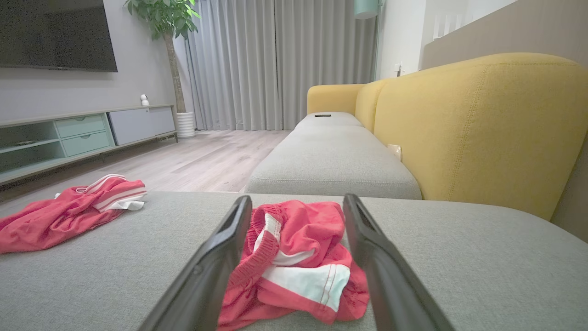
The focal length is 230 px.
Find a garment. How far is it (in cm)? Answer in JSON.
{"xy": [296, 274], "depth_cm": 20.7}
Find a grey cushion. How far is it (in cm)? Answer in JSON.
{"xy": [329, 160], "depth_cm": 78.9}
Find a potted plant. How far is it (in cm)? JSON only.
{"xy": [166, 14], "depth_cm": 274.6}
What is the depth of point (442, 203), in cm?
47.2
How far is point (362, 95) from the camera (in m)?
2.249
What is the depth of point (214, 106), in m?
3.937
